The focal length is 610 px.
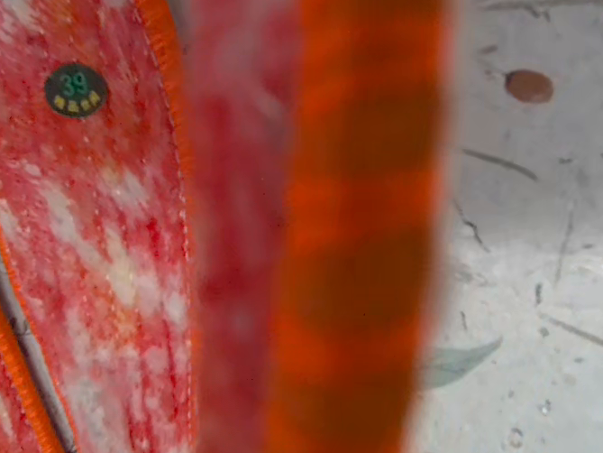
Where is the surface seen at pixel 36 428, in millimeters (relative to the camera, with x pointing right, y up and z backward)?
(-92, -64, -206)

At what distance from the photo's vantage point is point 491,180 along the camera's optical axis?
0.121 metres

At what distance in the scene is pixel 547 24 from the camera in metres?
0.107

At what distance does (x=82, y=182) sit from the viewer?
15.3 cm

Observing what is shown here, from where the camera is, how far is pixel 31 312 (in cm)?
18.2

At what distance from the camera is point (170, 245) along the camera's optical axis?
0.150m

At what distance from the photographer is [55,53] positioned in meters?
0.141

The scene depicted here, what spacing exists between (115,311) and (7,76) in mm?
66

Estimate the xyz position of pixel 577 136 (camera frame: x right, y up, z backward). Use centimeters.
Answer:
(4.9, 1.6, -11.3)

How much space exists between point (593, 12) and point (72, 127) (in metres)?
0.116

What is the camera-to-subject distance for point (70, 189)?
15.6cm

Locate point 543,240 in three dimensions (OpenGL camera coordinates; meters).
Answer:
(0.046, -0.002, -0.122)

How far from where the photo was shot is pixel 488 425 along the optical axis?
0.144 meters

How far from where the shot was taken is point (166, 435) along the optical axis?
178 mm

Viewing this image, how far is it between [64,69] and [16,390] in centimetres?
11.4
